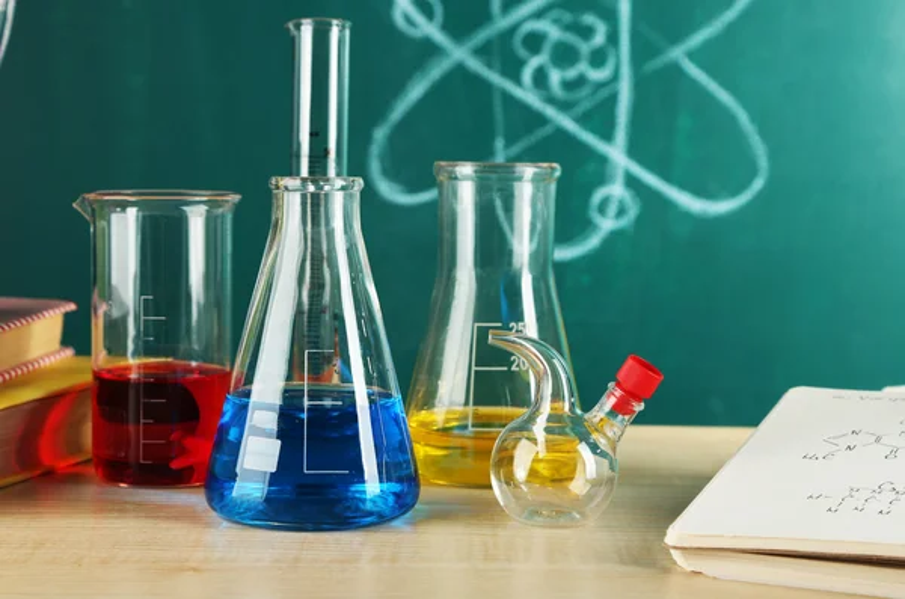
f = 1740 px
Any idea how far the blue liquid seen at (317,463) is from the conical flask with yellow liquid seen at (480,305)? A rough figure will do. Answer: It's about 12cm.
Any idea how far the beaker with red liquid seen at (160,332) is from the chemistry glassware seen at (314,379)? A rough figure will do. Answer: It's about 11cm.
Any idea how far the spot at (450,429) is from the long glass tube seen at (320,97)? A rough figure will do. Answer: It's about 20cm.
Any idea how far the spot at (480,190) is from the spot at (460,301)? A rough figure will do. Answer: It's about 5cm.
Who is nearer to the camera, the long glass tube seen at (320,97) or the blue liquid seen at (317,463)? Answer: The blue liquid, I think.
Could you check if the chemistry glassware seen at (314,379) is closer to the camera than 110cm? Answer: yes
